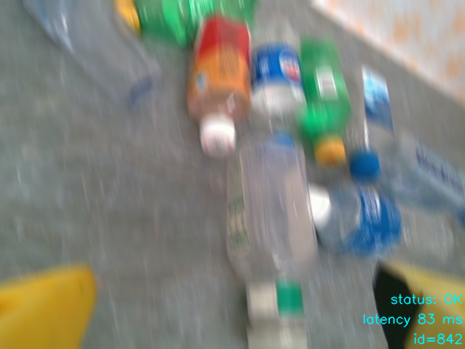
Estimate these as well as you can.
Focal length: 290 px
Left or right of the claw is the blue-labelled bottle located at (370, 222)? right
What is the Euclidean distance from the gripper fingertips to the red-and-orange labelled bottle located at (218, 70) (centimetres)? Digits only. 19.9
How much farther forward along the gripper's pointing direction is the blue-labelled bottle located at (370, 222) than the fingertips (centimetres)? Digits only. 13.0
